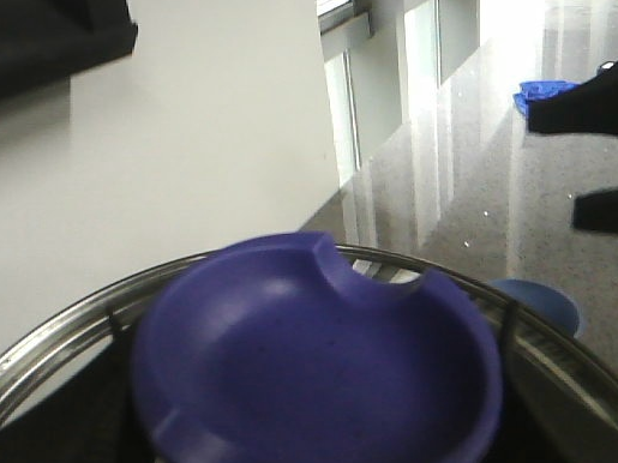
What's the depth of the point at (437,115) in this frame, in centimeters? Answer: 105.6 cm.
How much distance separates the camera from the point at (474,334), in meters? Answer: 0.107 m.
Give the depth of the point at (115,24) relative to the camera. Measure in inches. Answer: 14.4 in.
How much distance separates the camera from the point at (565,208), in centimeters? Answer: 73.6 cm.
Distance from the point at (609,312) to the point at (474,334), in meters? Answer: 0.526 m.
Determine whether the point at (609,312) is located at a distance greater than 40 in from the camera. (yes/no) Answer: No.
